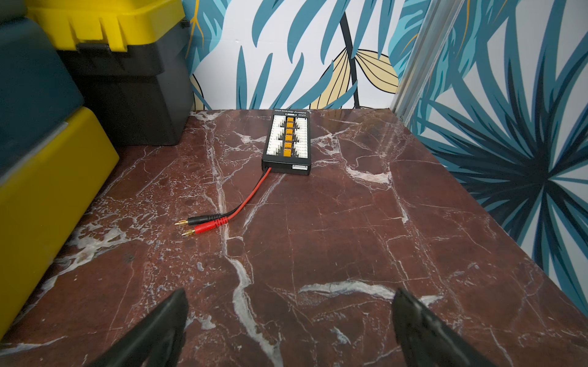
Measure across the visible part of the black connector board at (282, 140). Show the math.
Actual size ≈ 6.7 cm
Endpoints: (266, 139), (310, 143)
Size in pixels = √((310 − 266)² + (143 − 139)²) = 44 px
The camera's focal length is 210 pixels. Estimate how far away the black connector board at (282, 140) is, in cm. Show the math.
Depth = focal length × actual size / size in pixels = 210 × 6.7 / 44 = 32.0 cm
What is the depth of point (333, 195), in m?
0.27
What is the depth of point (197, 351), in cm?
15.4
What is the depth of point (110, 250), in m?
0.20
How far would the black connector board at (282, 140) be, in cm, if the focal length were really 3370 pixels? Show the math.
Depth = focal length × actual size / size in pixels = 3370 × 6.7 / 44 = 513.2 cm
